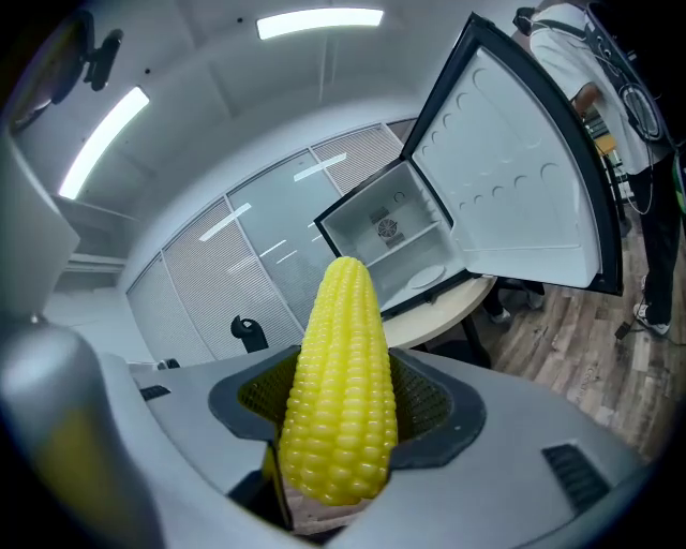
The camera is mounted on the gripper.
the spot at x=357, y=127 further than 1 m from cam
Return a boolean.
true
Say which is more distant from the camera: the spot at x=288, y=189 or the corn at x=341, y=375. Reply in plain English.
Depth comparison of the spot at x=288, y=189 and the corn at x=341, y=375: the farther is the spot at x=288, y=189.
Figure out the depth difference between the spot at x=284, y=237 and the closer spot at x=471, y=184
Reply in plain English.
Relative to the spot at x=471, y=184, the spot at x=284, y=237 is further back by 1.28 m.
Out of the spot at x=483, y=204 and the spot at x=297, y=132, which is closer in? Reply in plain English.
Between the spot at x=297, y=132 and the spot at x=483, y=204, the nearer to the camera turns out to be the spot at x=483, y=204.
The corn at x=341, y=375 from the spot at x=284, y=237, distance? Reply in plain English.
The distance from the corn at x=341, y=375 to the spot at x=284, y=237 is 1.66 m.
